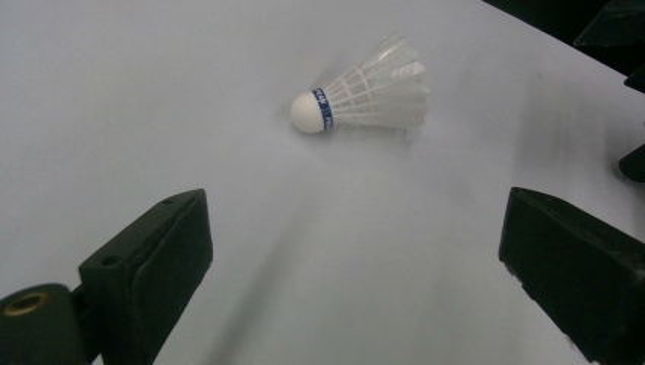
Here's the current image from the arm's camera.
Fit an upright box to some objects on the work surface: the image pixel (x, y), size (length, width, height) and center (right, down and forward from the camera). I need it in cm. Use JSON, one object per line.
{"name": "white shuttlecock", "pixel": [385, 88], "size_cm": [7.0, 4.7, 5.3], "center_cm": [2.2, -4.6, 20.2]}

